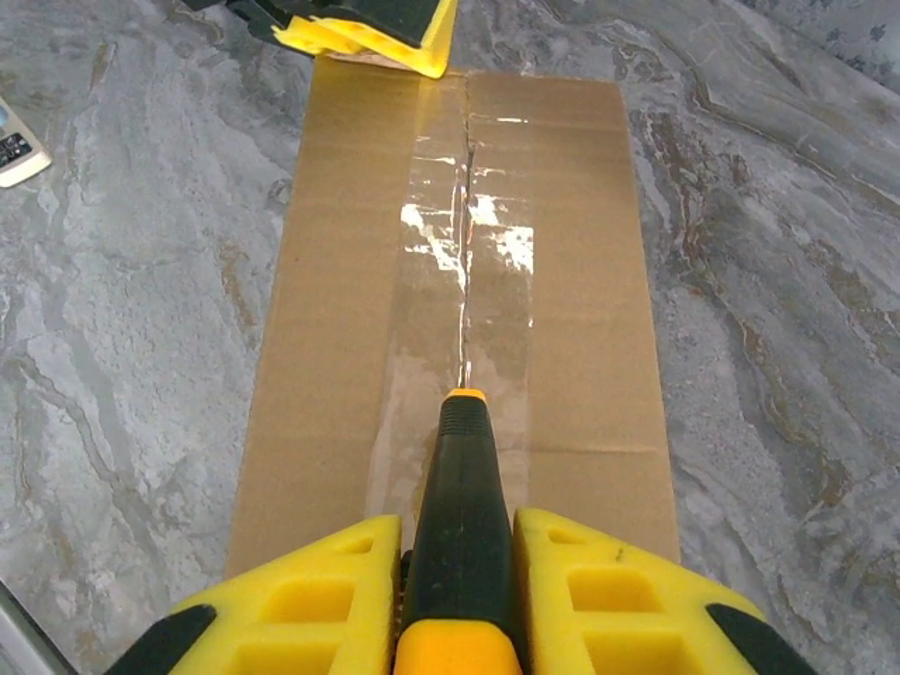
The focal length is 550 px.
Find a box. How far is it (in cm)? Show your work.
Pixel: (460, 242)
Endpoints: (268, 317), (649, 304)
Apparent size = sqrt((649 - 268)**2 + (317 - 304)**2) = 381 px
Actual size ~ 12.9 cm
Distance from the camera = focal length * actual size / apparent size = 550 * 12.9 / 381 = 18.6 cm
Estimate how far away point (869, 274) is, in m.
0.401
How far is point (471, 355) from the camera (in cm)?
17.8
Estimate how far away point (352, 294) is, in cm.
18.5
